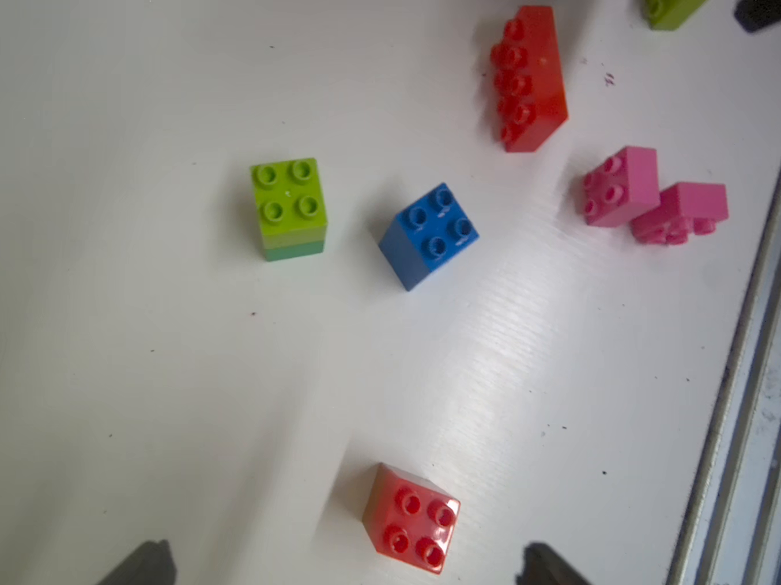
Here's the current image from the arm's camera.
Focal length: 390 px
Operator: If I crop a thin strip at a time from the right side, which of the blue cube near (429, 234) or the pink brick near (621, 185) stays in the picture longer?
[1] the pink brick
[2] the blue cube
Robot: 2
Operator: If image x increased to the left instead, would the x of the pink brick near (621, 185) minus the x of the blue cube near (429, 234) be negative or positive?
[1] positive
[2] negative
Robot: 2
